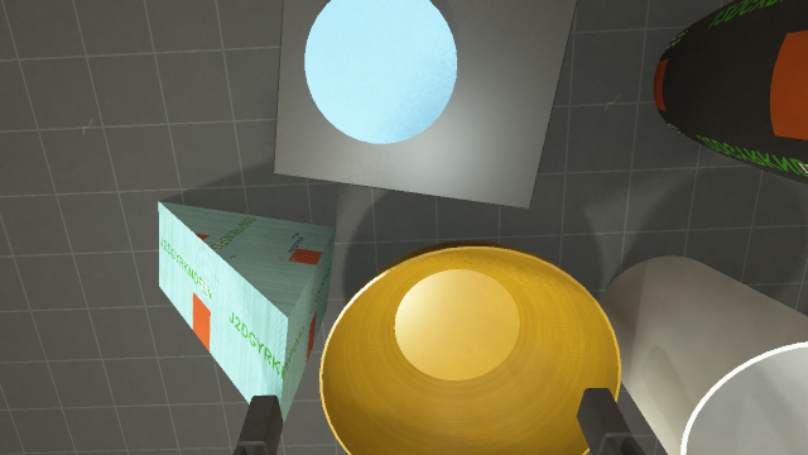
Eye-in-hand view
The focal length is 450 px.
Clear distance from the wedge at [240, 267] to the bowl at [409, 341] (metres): 0.006 m
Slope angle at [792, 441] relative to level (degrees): 87 degrees
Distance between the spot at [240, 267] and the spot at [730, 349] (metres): 0.165 m
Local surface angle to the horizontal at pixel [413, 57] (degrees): 0 degrees
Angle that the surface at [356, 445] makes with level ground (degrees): 81 degrees
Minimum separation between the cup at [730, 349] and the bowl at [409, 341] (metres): 0.007 m
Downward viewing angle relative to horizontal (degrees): 73 degrees
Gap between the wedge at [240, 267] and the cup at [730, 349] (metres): 0.129 m
